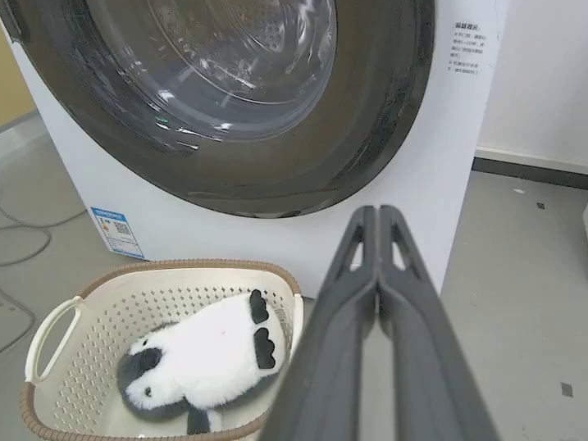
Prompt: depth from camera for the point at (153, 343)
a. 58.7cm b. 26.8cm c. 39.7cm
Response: a

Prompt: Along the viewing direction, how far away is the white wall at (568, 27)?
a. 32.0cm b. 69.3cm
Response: b

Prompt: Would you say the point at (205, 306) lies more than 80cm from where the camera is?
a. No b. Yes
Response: a

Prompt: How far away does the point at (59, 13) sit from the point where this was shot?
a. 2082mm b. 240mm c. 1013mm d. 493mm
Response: d

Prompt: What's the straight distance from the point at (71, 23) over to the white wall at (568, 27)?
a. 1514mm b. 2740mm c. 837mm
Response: c

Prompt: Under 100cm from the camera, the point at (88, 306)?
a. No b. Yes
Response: b

